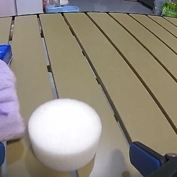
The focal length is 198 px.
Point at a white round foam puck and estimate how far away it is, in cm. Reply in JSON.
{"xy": [64, 133], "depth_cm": 15.0}
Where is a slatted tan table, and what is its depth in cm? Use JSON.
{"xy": [135, 66], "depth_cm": 28.5}
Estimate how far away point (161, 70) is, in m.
0.280
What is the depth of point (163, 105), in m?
0.220
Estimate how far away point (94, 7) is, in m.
2.303
